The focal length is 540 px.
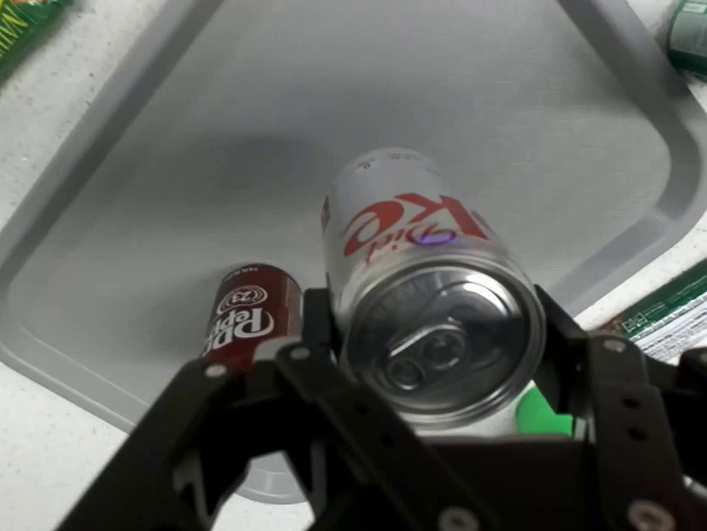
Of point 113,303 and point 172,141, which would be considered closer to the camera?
point 172,141

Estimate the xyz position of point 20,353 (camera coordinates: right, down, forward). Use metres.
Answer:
(-0.227, 0.060, 0.356)

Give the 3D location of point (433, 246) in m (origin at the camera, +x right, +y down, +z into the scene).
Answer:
(0.021, -0.005, 0.142)

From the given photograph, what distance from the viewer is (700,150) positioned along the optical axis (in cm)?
31.1

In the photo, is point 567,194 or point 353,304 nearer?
point 353,304

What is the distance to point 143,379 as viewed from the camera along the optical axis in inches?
15.30

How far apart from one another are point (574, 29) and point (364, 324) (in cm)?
23.0

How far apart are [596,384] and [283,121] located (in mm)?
239

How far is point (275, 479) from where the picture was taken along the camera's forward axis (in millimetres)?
444

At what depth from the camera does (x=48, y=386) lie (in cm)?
36.5

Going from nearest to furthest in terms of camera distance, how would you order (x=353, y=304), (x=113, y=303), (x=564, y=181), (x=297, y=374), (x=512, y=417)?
(x=297, y=374) < (x=353, y=304) < (x=564, y=181) < (x=113, y=303) < (x=512, y=417)

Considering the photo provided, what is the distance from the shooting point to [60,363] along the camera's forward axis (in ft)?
1.22

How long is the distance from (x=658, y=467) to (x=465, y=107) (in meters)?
0.25

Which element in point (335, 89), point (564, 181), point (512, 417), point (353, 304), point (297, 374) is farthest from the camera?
point (512, 417)

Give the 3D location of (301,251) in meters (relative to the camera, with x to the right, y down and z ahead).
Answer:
(-0.034, -0.009, 0.344)

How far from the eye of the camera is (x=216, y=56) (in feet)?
0.92

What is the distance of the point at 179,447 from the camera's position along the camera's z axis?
0.09m

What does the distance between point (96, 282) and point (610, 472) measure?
0.34 m

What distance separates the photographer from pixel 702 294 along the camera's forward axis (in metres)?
0.35

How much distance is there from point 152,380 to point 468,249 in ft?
1.05

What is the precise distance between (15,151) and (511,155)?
289mm

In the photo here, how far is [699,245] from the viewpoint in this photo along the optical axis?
363 mm
